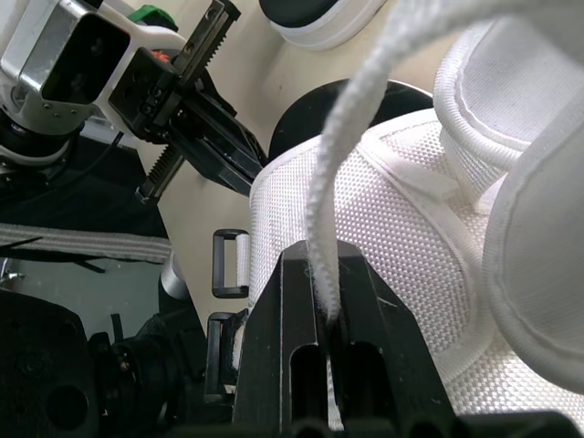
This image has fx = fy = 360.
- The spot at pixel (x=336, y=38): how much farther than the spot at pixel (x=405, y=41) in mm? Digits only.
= 132
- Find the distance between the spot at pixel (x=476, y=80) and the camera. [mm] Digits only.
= 107
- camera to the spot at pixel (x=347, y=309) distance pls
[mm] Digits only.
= 64
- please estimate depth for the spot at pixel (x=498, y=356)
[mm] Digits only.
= 90
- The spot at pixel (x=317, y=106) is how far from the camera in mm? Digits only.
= 190
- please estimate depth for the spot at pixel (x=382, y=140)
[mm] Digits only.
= 129
